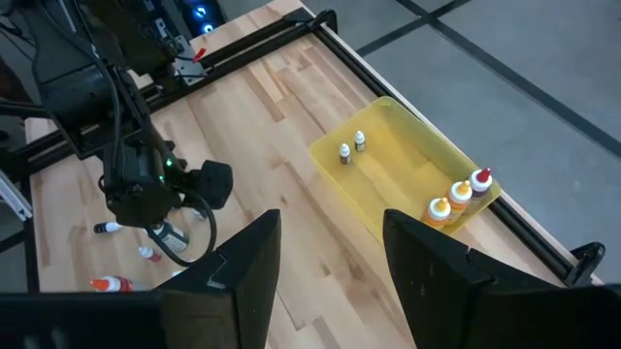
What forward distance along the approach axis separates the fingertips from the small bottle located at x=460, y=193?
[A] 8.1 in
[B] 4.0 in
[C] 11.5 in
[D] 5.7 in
[C] 11.5 in
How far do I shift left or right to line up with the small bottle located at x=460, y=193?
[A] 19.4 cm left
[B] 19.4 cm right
[B] 19.4 cm right
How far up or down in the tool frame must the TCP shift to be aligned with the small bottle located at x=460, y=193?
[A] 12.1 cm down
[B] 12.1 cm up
[A] 12.1 cm down
